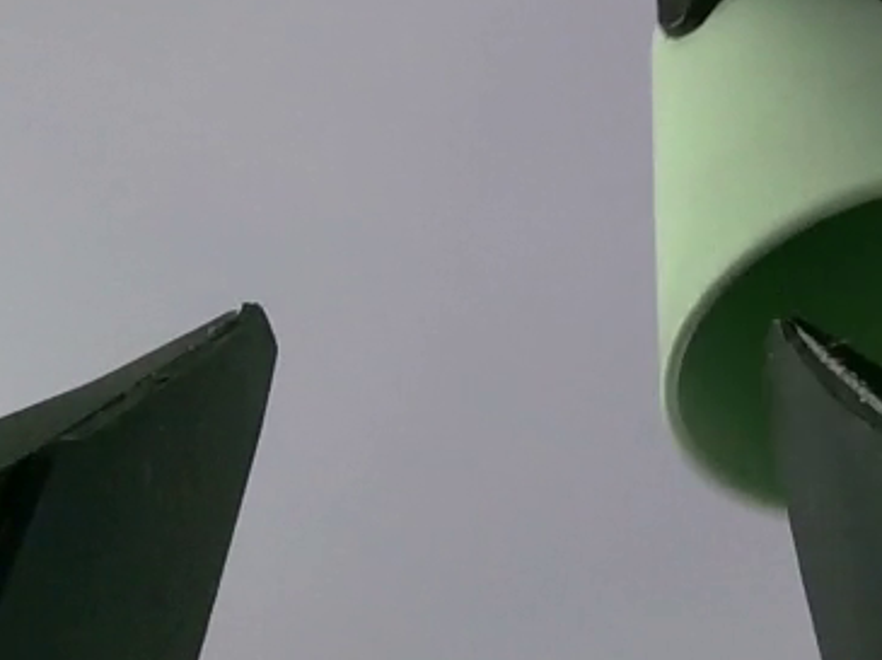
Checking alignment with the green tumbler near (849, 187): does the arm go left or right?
right
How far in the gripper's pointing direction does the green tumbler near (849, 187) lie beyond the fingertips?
approx. 2 centimetres
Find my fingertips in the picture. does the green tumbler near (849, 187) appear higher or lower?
higher
